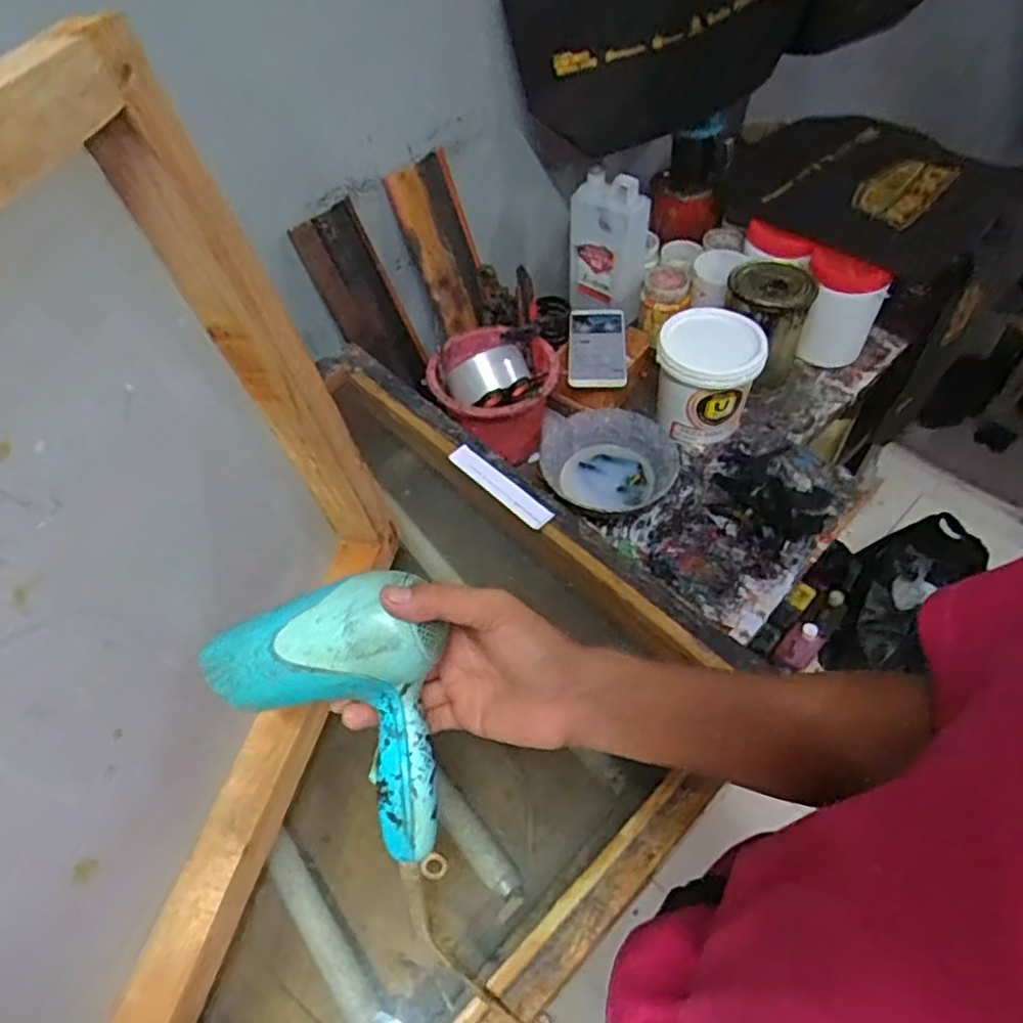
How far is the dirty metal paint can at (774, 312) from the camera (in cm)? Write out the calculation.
Edges: (794, 264), (752, 392)
Physical size ≈ 17.9 cm
Size in the image = √((794 - 752)² + (392 - 264)²) = 135 px
Focal length ≈ 680 px
Depth = focal length × physical size / size in the image = 680 × 17.9 / 135 = 90.2 cm
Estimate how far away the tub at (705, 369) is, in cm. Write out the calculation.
Edges: (708, 307), (708, 446)
Physical size ≈ 17.4 cm
Size in the image = 446 - 307 = 139 px
Depth = focal length × physical size / size in the image = 680 × 17.4 / 139 = 85.1 cm
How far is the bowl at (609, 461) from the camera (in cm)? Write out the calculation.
Edges: (538, 461), (680, 461)
Physical size ≈ 17.2 cm
Size in the image = 680 - 538 = 142 px
Depth = focal length × physical size / size in the image = 680 × 17.2 / 142 = 82.4 cm
